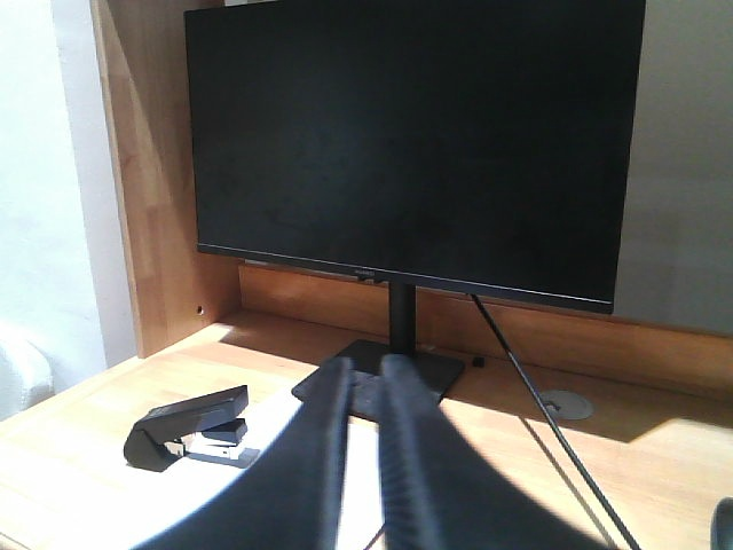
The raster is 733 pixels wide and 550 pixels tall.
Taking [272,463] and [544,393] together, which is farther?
[544,393]

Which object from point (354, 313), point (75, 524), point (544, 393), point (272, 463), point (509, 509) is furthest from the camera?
point (354, 313)

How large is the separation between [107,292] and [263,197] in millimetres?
301

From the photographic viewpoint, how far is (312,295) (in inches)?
36.16

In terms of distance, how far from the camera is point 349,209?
0.675 m

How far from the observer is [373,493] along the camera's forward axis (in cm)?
52.8

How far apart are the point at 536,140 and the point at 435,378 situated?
328mm

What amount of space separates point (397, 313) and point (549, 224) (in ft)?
0.871

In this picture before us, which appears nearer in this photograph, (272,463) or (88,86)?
(272,463)

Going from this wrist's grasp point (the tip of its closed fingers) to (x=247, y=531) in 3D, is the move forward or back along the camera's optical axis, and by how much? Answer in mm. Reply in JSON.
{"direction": "back", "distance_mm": 42}

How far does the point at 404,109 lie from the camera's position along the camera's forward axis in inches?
23.95

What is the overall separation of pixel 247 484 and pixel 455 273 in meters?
0.554

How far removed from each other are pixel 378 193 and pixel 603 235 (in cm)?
24.6

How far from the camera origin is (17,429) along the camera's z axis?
0.654m

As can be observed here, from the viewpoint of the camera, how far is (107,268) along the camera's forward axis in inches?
32.98

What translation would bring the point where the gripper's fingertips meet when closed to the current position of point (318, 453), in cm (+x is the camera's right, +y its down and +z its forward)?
(-0.6, -0.3, -4.0)

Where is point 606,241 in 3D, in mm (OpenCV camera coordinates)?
(232, -18, 529)

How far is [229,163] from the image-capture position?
0.763m

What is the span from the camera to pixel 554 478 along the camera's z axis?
57.0 centimetres

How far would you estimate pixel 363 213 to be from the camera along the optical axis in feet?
2.185

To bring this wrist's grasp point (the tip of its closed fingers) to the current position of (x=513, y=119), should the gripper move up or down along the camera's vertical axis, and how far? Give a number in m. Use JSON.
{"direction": "up", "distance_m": 0.168}

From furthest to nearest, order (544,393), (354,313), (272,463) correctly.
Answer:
1. (354,313)
2. (544,393)
3. (272,463)

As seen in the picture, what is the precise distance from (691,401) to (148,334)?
0.714m

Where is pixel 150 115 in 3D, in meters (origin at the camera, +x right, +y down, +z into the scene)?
(-0.285, -0.198, 0.772)

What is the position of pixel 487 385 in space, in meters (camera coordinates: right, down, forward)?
(0.162, 0.160, 0.718)

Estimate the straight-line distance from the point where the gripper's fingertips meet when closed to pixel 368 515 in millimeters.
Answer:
424

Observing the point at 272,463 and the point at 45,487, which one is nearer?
the point at 272,463
